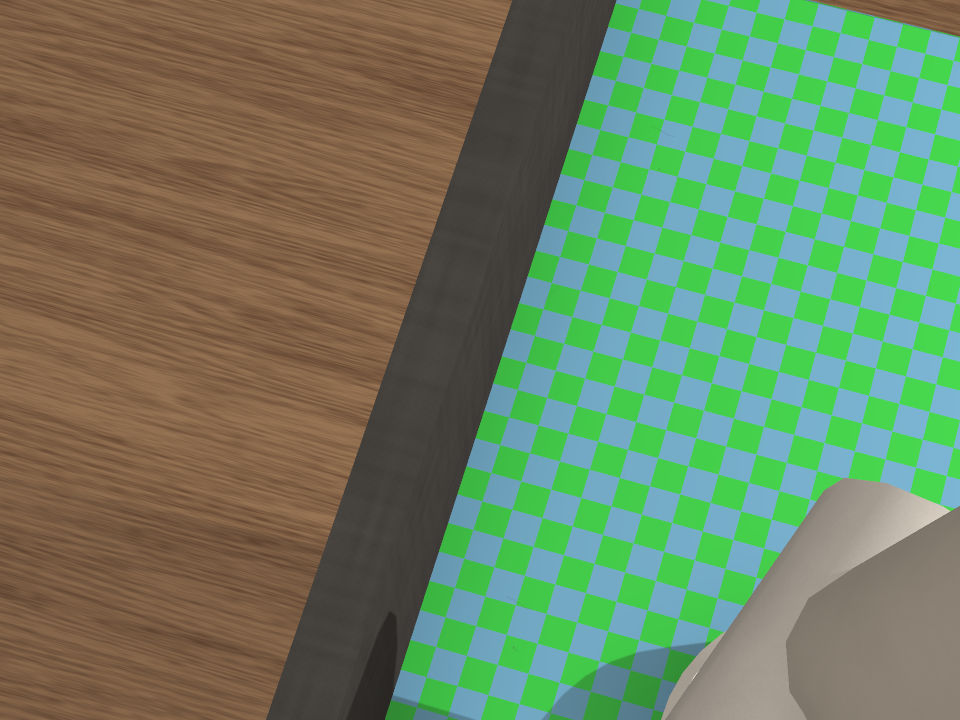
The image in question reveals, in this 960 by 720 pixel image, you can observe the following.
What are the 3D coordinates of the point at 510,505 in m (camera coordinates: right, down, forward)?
(0.011, 0.051, 0.789)

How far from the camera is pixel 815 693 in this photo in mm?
576

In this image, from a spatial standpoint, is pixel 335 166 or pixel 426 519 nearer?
pixel 426 519

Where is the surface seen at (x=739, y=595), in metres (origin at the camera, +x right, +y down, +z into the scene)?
(0.089, 0.081, 0.775)

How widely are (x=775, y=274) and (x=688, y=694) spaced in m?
0.239

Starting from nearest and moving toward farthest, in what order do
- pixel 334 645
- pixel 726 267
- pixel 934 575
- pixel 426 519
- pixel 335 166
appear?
pixel 934 575, pixel 334 645, pixel 426 519, pixel 726 267, pixel 335 166

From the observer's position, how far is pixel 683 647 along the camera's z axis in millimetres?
768

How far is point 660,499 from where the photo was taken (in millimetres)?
789

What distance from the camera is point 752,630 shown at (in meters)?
0.617

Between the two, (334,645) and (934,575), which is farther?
(334,645)

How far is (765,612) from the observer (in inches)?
24.35

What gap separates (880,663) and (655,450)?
0.275m

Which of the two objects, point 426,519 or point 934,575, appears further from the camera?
point 426,519

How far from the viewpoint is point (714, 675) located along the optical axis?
61.4cm

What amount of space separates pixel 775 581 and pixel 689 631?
149mm

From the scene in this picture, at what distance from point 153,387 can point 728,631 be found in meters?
1.223

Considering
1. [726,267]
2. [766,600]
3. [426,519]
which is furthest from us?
[726,267]

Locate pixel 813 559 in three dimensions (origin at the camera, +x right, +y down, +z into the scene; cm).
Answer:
(9.2, 5.5, 62.0)

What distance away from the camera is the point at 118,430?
5.896 feet

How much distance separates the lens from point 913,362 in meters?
0.807

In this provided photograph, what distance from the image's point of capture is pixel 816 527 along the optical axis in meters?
0.630

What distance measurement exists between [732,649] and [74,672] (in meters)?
1.178

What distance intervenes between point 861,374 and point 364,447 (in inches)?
8.19
